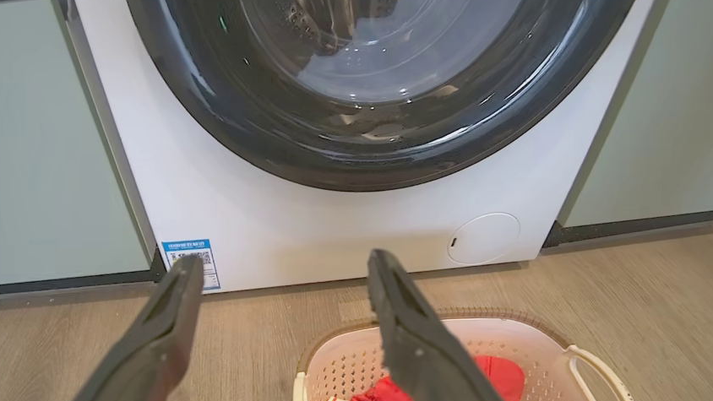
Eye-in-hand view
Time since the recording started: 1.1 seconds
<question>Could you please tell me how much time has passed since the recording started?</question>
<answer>1.1 seconds have passed since the recording started.</answer>
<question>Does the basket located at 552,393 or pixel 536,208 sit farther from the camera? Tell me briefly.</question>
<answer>Farther: pixel 536,208</answer>
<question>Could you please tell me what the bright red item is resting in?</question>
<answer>The bright red item is resting in a pale pink basket with small holes.</answer>
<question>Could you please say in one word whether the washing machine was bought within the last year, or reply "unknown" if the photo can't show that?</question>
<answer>Unknown</answer>
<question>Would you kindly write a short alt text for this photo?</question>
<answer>A gripper reaches toward a pink basket holding a red item, in front of a white front-loading washing machine.</answer>
